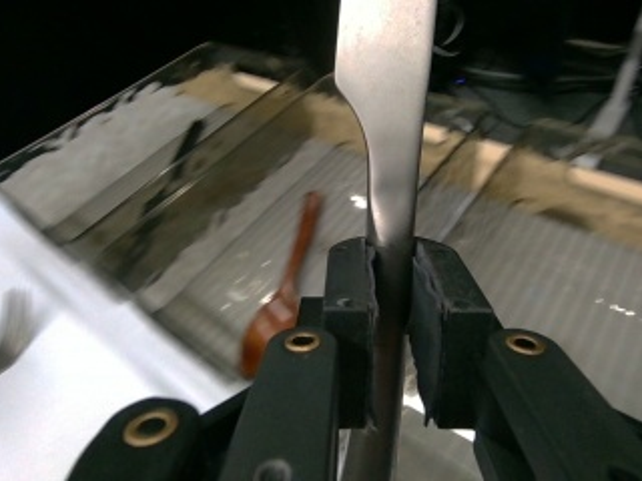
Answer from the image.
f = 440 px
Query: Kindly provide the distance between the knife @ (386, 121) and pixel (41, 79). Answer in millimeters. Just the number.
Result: 643
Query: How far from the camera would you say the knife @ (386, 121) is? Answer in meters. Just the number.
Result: 0.084
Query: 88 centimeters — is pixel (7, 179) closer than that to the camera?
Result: Yes.
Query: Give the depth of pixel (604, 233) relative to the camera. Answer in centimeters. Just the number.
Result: 31.4
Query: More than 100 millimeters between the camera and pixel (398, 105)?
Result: No.
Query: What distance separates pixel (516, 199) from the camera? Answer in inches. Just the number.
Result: 13.8
